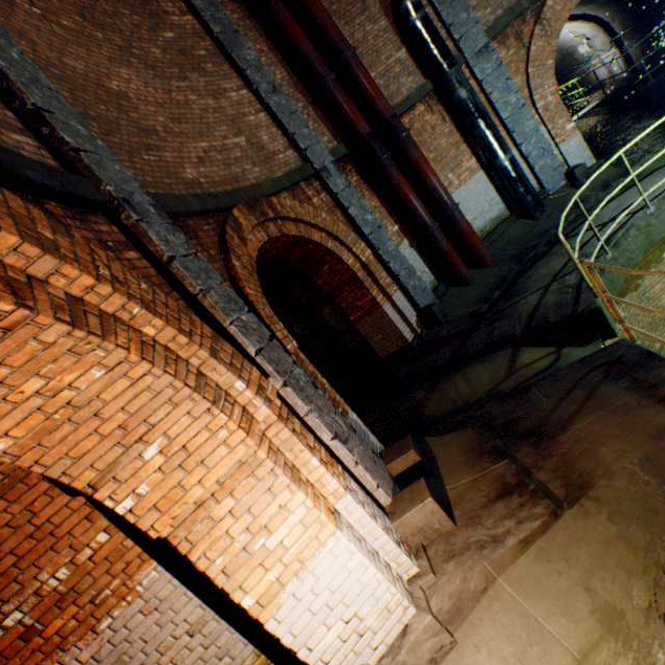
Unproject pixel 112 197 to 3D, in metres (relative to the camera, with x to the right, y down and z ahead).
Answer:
(-1.87, -1.15, 2.85)

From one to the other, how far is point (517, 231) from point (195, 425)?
984cm

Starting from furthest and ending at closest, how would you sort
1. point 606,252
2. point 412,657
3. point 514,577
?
point 606,252 → point 514,577 → point 412,657

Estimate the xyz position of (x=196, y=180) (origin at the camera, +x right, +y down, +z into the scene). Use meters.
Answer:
(-2.06, -2.29, 5.05)

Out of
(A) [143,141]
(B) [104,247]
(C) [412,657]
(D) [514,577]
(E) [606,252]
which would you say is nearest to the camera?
(B) [104,247]

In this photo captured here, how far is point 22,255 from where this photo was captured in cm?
152

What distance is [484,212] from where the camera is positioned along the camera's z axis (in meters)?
9.54

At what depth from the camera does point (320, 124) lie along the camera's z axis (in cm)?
796

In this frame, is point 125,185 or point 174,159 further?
point 174,159

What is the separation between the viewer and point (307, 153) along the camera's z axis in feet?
23.9

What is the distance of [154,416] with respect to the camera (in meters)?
2.14

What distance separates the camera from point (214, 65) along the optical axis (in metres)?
6.72

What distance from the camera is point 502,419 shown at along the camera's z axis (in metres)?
4.55

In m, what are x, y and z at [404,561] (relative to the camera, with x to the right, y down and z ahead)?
(0.68, 2.15, 3.15)

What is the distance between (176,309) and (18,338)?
1.05 m

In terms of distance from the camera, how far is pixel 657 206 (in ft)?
21.1

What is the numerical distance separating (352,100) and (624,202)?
6635 mm

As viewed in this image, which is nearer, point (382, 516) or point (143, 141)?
point (382, 516)

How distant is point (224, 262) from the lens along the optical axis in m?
4.38

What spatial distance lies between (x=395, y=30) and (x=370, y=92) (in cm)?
239

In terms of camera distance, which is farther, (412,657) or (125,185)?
(125,185)

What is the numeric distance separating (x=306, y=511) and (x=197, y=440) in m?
1.03

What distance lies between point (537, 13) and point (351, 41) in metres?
4.72
